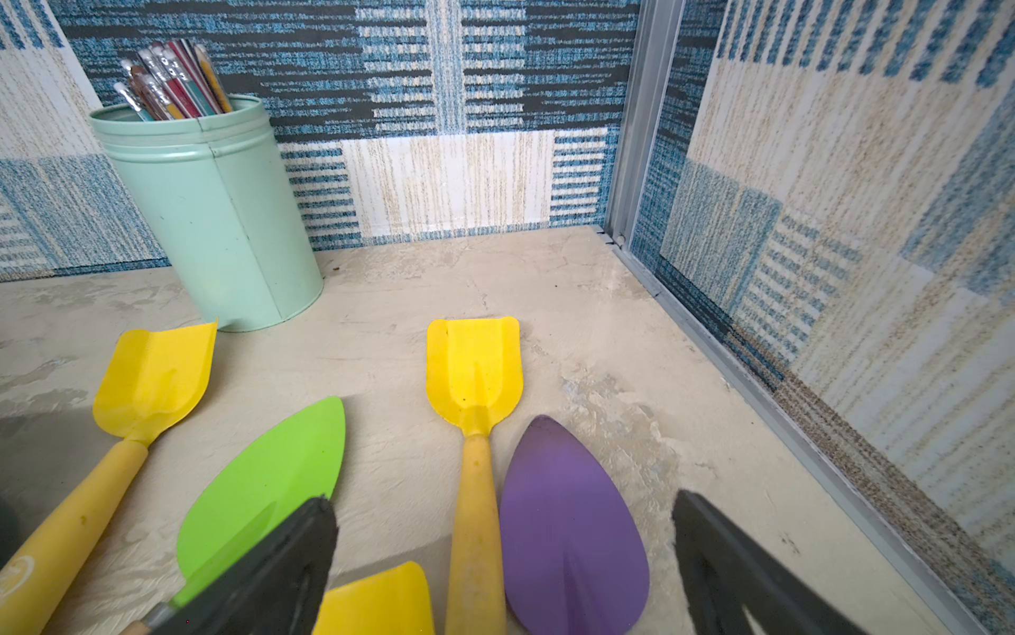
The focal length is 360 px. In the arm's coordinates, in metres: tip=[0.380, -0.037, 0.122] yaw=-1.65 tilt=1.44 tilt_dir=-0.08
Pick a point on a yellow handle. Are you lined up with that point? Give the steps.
Yellow handle: pixel (79, 523)
Where the gripper would land if lowered vertically: below the picture
Gap right in the picture ~ -0.209 m
Gap up in the picture ~ 0.040 m
Picture right, in the arm's axes = (cos(yaw), sin(yaw)) = (cos(-1.65), sin(-1.65)) = (-0.079, -0.997)
Picture up, in the arm's axes = (-sin(yaw), cos(yaw)) = (0.997, -0.079)
Move = gap right * picture right + gap up * picture up = -0.209 * (-0.079, -0.997) + 0.040 * (0.997, -0.079) = (0.056, 0.205) m
Target = tip + move = (0.380, -0.037) + (0.056, 0.205) = (0.436, 0.168) m
Length of the move = sqrt(0.056**2 + 0.205**2) = 0.213 m
Lined up (within 0.02 m)? 0.213 >= 0.02, so no
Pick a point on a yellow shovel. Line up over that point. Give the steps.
Yellow shovel: pixel (153, 387)
Where the gripper would land if lowered vertically: below the picture
Gap right in the picture ~ -0.262 m
Gap up in the picture ~ 0.140 m
Picture right, in the arm's axes = (cos(yaw), sin(yaw)) = (cos(-1.65), sin(-1.65)) = (-0.079, -0.997)
Picture up, in the arm's axes = (-sin(yaw), cos(yaw)) = (0.997, -0.079)
Move = gap right * picture right + gap up * picture up = -0.262 * (-0.079, -0.997) + 0.140 * (0.997, -0.079) = (0.160, 0.250) m
Target = tip + move = (0.380, -0.037) + (0.160, 0.250) = (0.540, 0.213) m
Length of the move = sqrt(0.160**2 + 0.250**2) = 0.297 m
Lined up before the move (within 0.02 m)? 0.297 >= 0.02, so no
